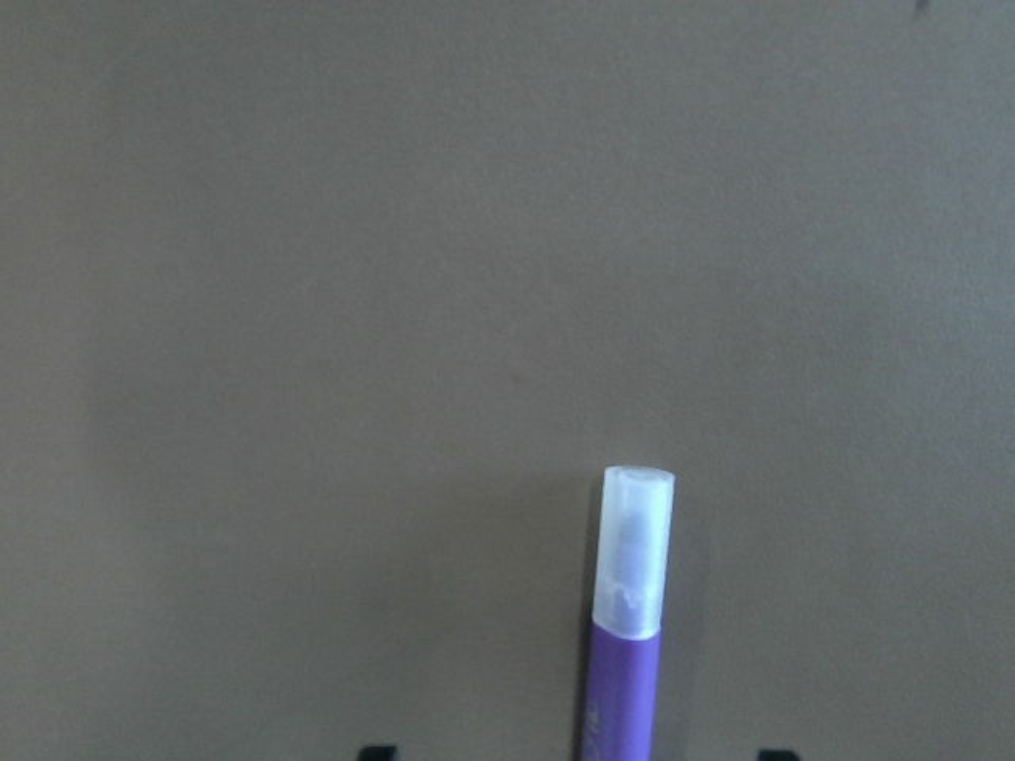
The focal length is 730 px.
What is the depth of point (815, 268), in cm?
16.7
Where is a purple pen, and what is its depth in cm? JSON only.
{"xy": [636, 492], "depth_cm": 16.3}
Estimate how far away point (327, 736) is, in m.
0.177
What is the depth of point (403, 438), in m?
0.169
